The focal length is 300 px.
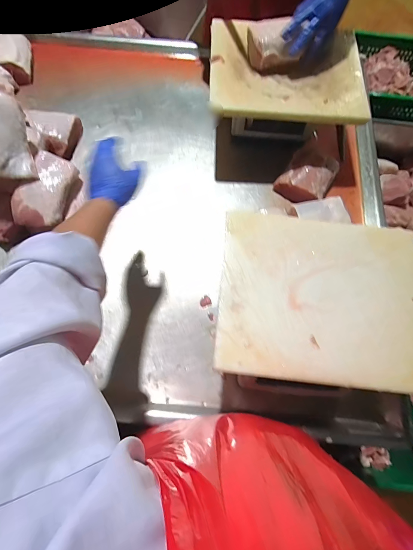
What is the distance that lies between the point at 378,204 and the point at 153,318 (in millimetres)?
657

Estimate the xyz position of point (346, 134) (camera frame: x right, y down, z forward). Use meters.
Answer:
(0.419, -0.419, 0.889)

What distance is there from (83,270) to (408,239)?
0.565 metres

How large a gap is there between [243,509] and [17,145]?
75.7 cm

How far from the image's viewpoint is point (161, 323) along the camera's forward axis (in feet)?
2.228

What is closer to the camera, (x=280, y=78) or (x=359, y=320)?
(x=359, y=320)

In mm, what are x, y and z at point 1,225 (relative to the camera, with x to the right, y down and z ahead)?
(-479, -116, 697)

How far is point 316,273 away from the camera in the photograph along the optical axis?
54.2cm

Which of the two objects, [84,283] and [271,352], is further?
[271,352]

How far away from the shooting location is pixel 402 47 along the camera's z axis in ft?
4.108

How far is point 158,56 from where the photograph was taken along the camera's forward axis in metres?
1.038

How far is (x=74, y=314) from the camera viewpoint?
11.87 inches

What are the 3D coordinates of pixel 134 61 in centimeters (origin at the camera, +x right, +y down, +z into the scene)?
(-24.9, -73.8, 103.1)

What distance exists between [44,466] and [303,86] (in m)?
0.843

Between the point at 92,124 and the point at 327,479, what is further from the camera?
the point at 92,124

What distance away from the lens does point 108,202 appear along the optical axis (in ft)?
1.511

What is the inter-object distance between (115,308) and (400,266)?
59.1 cm

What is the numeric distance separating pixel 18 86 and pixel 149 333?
34.76 inches

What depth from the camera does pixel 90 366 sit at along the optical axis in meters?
0.659

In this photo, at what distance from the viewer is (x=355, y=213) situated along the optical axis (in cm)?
78.2

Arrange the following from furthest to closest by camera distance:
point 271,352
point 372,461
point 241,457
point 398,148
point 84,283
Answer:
point 398,148
point 372,461
point 271,352
point 84,283
point 241,457

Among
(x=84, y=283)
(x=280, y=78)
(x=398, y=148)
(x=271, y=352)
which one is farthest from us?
(x=398, y=148)

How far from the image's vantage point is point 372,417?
0.626 m
